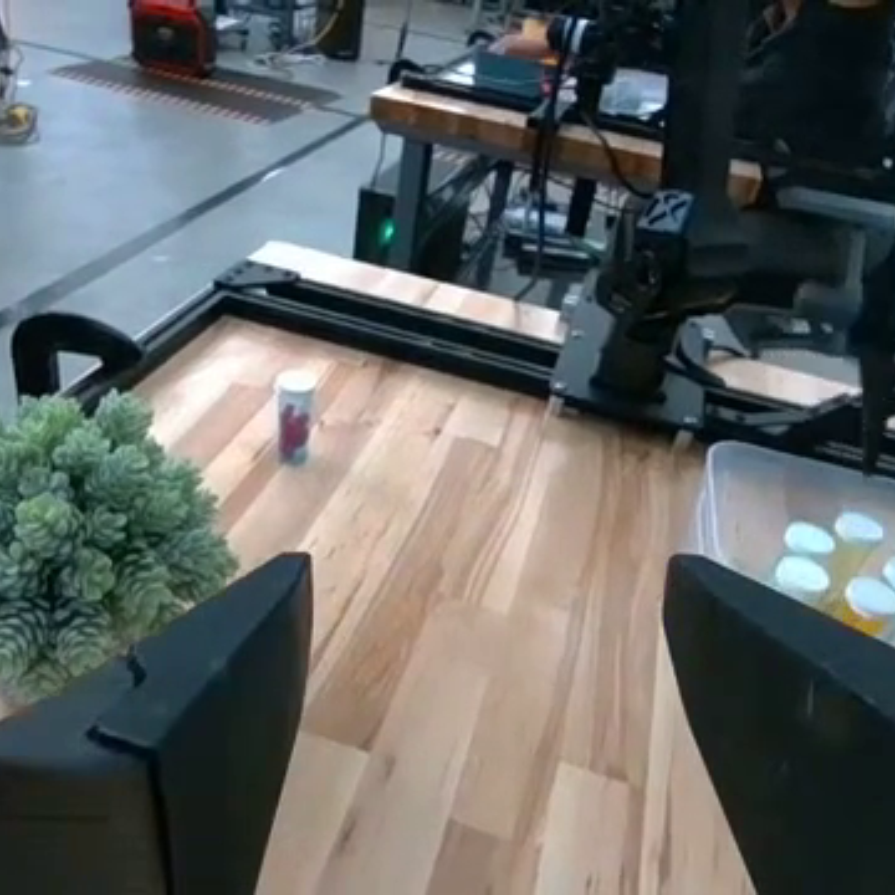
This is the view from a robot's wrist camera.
<question>With depth held fixed, what translation aligns the gripper with the white cap at column 868, row 595 (cm)? Answer in JSON. Positive means right and up.</question>
<answer>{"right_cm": 22.3, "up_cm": -16.2}</answer>
<question>How far to go forward till I'm level with the white cap at column 868, row 595 (cm)? Answer in JSON.</question>
<answer>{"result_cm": 28.1}</answer>
